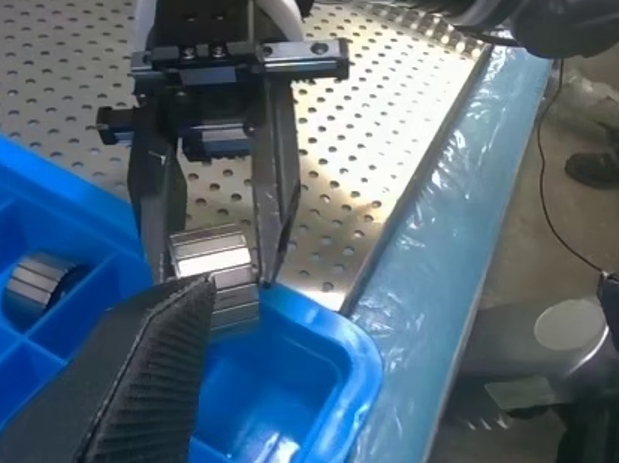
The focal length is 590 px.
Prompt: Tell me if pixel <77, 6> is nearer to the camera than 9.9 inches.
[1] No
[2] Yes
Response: 1

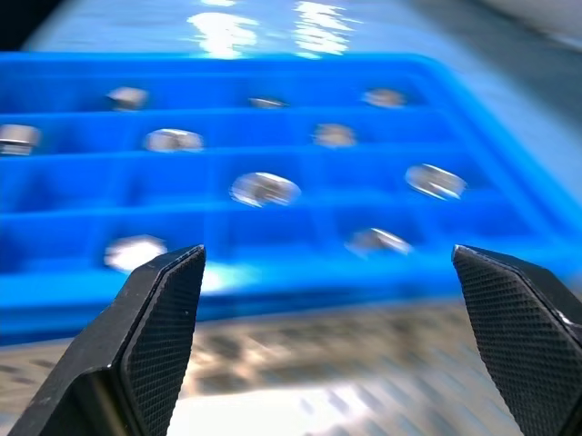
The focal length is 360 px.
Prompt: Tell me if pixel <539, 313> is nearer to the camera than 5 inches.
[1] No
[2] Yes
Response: 2

